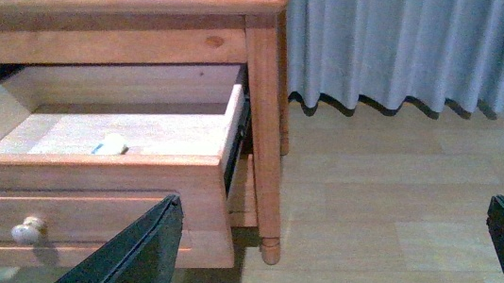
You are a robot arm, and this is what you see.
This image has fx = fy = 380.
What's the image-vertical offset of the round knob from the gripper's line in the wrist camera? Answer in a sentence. Measured in the wrist cam image, the round knob's vertical distance from the end effector's aim line is 18.6cm down.
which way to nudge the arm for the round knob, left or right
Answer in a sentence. Relative to my fingers, the round knob is on my left.
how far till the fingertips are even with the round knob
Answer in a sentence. Along where the gripper points, the separation between its tips and the round knob is 16.8cm.
